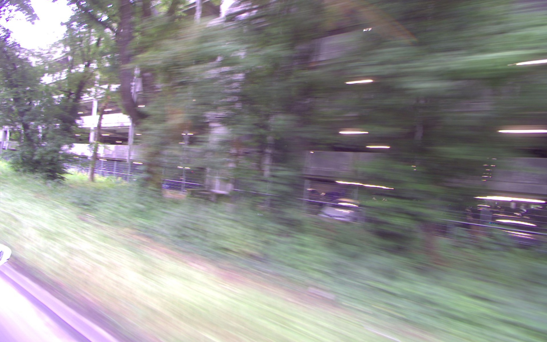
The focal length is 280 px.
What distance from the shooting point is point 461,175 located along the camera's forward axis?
4471 mm

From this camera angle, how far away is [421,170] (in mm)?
4544

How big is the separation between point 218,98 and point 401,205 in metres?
3.16

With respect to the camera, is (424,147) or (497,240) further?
(497,240)

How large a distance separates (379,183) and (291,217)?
167 cm

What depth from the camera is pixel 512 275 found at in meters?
5.40

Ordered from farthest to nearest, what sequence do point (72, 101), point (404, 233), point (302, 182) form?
point (72, 101), point (302, 182), point (404, 233)

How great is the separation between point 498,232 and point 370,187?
25.3 feet

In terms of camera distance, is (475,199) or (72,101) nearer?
(475,199)

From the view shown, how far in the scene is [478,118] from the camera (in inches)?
175

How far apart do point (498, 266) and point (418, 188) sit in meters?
3.79

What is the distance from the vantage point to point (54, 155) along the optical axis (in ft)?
41.3

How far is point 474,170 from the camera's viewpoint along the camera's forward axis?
4154mm

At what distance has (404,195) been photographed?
4.29m

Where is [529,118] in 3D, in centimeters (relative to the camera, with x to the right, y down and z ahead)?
(333, -75, 368)

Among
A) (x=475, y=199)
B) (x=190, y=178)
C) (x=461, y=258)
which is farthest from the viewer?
(x=461, y=258)

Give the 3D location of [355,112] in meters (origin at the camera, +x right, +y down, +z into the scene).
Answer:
(1.22, -0.97, 4.26)

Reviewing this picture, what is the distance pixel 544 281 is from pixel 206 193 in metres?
7.84

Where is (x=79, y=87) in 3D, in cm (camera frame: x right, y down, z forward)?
(-1041, -467, 1498)

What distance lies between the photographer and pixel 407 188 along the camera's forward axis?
409 cm

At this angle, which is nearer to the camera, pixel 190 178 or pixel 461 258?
pixel 190 178

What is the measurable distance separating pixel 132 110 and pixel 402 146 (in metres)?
7.15

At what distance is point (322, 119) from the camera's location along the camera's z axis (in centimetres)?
716
